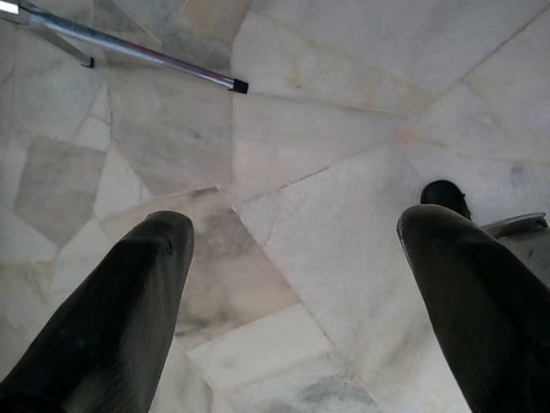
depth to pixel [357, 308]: 65.0 centimeters
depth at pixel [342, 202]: 64.4 centimeters
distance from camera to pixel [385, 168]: 61.9 centimeters
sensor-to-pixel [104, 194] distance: 82.0 centimeters
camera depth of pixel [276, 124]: 66.7 centimeters
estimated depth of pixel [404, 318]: 62.7 centimeters
